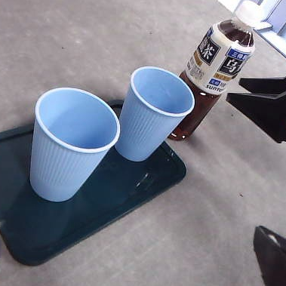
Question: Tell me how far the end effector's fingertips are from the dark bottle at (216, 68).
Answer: 354 millimetres

